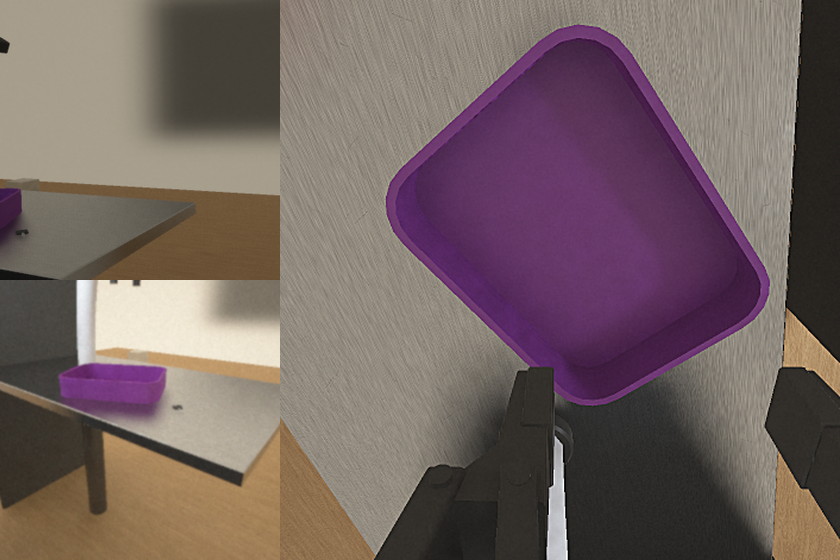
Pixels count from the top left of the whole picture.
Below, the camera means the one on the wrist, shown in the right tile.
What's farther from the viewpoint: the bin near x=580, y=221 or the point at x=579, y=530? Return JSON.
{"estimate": "point at x=579, y=530"}
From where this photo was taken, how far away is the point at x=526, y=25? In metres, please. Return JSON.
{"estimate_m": 0.312}
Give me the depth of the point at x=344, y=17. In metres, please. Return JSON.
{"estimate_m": 0.308}
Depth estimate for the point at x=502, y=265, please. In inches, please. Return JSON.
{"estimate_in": 15.8}
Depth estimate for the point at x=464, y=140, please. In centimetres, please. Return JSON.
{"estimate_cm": 34.7}
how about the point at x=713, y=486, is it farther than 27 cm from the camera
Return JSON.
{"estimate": true}
